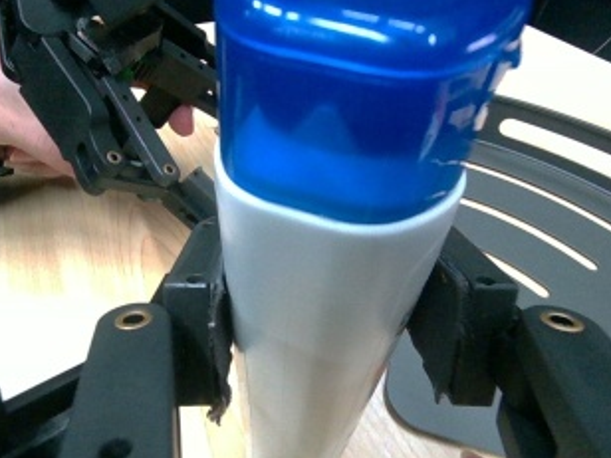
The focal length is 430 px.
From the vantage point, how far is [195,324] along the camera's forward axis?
7.4 cm

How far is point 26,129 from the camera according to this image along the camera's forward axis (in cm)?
17.0

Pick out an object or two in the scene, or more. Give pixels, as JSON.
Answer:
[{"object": "blue cap", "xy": [364, 102]}, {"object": "white bottle", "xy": [324, 320]}]

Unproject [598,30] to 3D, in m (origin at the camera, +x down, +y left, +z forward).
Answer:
(-0.545, -0.801, 1.235)

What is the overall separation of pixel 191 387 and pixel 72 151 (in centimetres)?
11.4

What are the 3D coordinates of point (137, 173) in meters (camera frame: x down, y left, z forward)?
(-0.021, 0.063, 0.159)

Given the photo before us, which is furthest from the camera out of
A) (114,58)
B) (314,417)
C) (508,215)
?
(508,215)

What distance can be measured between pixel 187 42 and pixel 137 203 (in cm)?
9.9

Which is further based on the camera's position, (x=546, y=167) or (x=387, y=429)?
(x=546, y=167)

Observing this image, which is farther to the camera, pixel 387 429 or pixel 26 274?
pixel 26 274

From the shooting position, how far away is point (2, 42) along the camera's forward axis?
15.1cm

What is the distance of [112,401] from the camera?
0.169 ft

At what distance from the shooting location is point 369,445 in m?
0.171

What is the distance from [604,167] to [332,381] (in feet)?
1.063

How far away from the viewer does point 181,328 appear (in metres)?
0.074

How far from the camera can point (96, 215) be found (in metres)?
0.243

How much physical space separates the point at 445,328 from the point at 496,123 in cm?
26.9

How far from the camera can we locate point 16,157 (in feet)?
0.675
